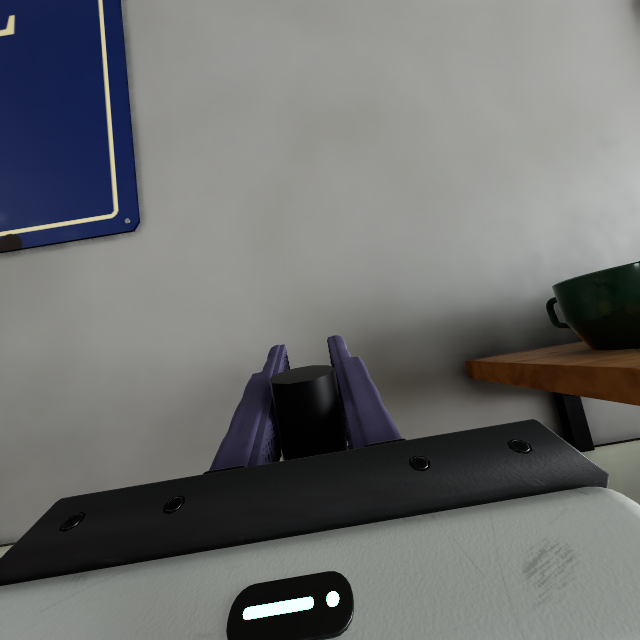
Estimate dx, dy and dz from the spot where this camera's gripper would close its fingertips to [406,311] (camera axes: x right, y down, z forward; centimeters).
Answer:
(12.4, -3.8, 16.8)

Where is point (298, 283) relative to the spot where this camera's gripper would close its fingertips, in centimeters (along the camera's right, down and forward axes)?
(-2.1, -7.6, 17.5)

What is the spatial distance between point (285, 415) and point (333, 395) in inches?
0.85

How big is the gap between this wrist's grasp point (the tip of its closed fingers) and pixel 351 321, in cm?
17.7

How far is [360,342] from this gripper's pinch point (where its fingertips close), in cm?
17.5

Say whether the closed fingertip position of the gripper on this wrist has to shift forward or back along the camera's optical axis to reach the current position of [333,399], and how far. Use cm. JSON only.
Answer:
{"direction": "back", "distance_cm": 8.9}

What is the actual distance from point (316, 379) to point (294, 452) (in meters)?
0.032

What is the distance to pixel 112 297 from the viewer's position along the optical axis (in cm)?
38.3

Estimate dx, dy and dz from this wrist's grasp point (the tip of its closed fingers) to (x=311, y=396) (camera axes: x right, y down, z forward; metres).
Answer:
(0.005, 0.005, -0.094)

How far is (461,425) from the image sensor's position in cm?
35.5

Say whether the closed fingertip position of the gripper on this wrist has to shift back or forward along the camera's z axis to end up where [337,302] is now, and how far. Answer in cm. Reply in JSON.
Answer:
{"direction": "forward", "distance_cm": 17.1}

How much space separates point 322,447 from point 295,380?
2.9 centimetres

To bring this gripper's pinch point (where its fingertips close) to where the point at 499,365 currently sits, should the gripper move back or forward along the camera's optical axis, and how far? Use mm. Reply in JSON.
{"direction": "forward", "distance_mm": 75}

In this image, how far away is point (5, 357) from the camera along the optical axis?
0.375 metres

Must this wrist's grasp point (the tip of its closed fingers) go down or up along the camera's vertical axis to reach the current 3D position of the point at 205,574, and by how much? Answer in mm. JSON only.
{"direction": "down", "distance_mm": 18}

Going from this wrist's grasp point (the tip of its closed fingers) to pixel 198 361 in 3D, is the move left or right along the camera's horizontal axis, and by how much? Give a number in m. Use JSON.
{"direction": "left", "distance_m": 0.153}

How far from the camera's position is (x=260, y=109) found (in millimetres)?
416

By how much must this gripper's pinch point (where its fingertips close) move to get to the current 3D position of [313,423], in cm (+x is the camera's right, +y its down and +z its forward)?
(0.6, 1.6, -9.4)

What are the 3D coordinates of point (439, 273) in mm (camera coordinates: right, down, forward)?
(163, -63, 380)

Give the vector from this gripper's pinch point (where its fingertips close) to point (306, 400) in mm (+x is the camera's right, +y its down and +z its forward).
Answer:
(3, 6, -94)
